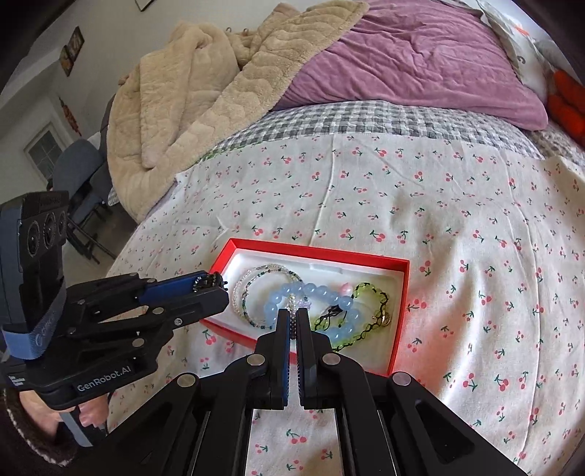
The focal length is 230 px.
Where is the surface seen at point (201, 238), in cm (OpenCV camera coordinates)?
(-14.3, -3.1, 33.0)

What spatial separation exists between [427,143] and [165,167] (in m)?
0.609

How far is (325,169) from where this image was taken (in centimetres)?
32.6

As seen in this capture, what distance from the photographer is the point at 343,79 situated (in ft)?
1.344

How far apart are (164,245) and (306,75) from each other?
1.706 ft

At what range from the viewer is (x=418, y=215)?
0.754 feet

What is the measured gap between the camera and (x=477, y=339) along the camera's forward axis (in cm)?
14.1

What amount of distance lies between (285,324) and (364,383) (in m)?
0.050

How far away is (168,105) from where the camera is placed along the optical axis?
1.672ft

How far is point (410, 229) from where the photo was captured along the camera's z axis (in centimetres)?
22.7

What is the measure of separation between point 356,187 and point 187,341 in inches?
11.55

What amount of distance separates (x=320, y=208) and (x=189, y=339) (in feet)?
0.747

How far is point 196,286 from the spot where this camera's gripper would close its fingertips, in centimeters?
7.8

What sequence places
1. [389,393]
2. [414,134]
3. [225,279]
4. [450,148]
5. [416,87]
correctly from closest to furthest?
1. [389,393]
2. [225,279]
3. [450,148]
4. [414,134]
5. [416,87]

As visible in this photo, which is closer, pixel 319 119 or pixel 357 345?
pixel 357 345

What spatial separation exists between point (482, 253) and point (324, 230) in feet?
0.618

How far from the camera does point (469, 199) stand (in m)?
0.213

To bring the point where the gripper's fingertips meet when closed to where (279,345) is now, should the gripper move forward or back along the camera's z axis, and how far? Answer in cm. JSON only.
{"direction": "back", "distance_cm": 4.0}

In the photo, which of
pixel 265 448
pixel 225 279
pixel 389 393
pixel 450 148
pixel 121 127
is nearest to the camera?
pixel 389 393

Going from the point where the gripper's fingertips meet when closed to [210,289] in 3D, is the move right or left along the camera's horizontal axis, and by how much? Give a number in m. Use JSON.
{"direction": "left", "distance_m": 0.054}

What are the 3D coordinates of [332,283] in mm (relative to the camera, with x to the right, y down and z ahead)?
(33, 22, 190)

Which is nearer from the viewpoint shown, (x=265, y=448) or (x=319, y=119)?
(x=265, y=448)

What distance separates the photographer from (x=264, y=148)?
0.372 m

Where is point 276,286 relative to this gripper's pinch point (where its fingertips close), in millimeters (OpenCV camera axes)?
(-17, -11, 75)

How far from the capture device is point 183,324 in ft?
0.389

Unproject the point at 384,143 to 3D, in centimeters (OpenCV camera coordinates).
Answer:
(13.7, -17.1, 28.8)

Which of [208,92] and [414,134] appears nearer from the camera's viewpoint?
[414,134]
